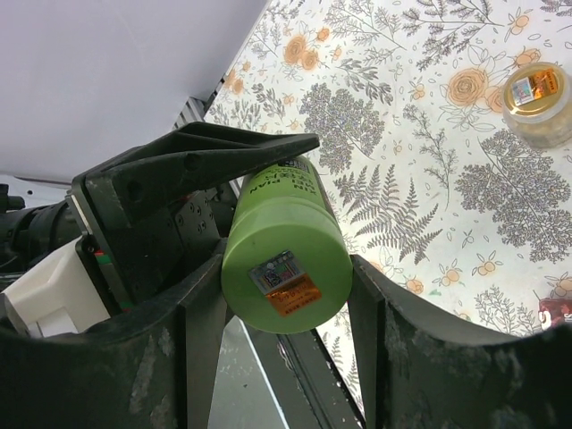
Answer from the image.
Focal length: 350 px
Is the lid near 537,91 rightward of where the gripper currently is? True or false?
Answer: true
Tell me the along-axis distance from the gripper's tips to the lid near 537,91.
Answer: The forward distance from the fingertips along the gripper's pointing direction to the lid near 537,91 is 0.142 meters.
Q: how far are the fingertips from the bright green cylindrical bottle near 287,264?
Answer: The straight-line distance between the gripper tips and the bright green cylindrical bottle near 287,264 is 0.025 meters.
